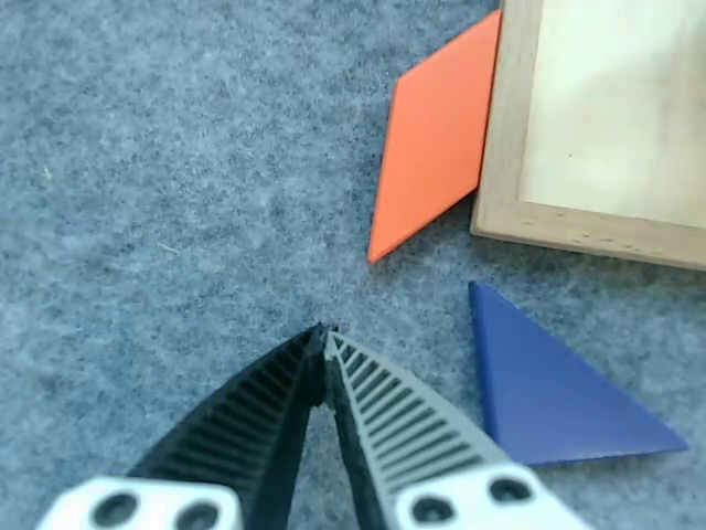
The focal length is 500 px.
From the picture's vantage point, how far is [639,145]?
130 millimetres

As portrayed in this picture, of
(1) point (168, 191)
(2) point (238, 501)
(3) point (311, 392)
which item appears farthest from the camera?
(1) point (168, 191)

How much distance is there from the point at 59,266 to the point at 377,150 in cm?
9.1

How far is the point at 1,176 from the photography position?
13.6cm

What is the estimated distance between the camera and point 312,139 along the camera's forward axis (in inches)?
5.33

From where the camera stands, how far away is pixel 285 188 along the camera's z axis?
13.4cm

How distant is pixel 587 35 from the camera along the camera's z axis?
0.438 feet

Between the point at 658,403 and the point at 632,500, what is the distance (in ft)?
0.08

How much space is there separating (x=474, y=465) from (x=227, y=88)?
11.2 cm

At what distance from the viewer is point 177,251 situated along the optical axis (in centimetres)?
13.4

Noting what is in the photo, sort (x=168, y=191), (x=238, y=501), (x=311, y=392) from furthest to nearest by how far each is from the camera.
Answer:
1. (x=168, y=191)
2. (x=311, y=392)
3. (x=238, y=501)

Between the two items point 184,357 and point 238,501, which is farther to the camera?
point 184,357

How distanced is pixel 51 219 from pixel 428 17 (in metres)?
0.12

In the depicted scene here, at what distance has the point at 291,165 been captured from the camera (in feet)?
0.44

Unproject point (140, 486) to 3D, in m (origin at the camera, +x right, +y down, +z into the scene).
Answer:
(-0.031, 0.032, 0.073)

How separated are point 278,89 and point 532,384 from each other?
3.98 inches

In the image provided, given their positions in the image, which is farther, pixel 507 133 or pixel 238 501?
pixel 507 133

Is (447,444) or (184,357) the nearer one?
(447,444)

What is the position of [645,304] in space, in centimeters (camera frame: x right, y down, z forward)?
(7.6, 1.0, 13.0)

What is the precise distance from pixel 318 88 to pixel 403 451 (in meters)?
0.10

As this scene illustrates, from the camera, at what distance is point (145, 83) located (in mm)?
137

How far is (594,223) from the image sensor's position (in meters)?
0.12

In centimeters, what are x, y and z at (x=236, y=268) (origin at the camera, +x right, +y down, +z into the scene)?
(-3.1, 0.1, 13.3)
